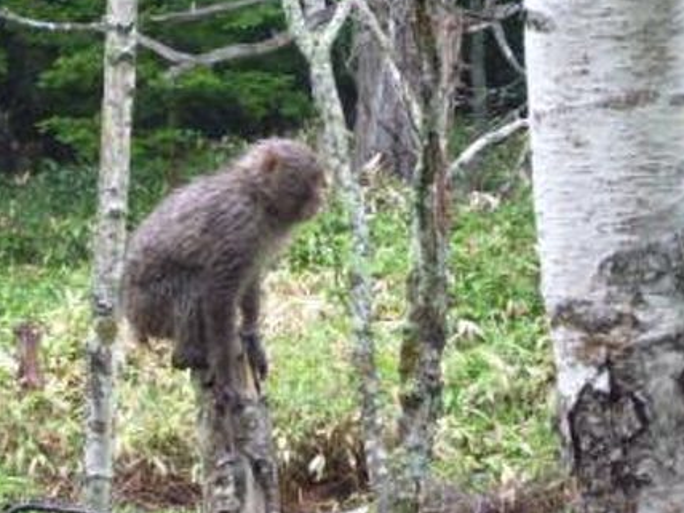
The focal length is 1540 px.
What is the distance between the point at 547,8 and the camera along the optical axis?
3301 mm

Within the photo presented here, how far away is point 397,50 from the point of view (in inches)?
285

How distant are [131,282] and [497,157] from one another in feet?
43.0

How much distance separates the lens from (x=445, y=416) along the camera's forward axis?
409 inches

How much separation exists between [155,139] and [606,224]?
12334mm

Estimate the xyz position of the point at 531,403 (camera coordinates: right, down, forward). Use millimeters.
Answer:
(1321, 1026, 10752)

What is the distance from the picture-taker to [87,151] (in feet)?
52.4

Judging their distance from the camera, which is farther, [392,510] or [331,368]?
[331,368]

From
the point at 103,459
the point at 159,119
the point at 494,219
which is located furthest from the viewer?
the point at 159,119

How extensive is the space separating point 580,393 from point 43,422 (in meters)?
8.09

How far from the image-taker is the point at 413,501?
561 centimetres

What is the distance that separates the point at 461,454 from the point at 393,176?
18.1 ft

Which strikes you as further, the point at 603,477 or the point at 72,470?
the point at 72,470

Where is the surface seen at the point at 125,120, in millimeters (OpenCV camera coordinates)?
(-1031, -647, 7296)

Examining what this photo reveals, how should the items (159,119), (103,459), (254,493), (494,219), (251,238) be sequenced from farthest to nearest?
(159,119)
(494,219)
(103,459)
(251,238)
(254,493)

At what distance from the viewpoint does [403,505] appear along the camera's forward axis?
18.5 feet

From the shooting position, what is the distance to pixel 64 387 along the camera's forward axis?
11.3 meters

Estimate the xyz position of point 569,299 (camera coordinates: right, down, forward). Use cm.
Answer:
(50, 9, 338)

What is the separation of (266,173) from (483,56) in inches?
738

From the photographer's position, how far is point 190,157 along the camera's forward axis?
16018mm

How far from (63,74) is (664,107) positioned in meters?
13.3

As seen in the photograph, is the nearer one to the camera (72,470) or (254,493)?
(254,493)

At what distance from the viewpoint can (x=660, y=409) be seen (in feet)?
11.0
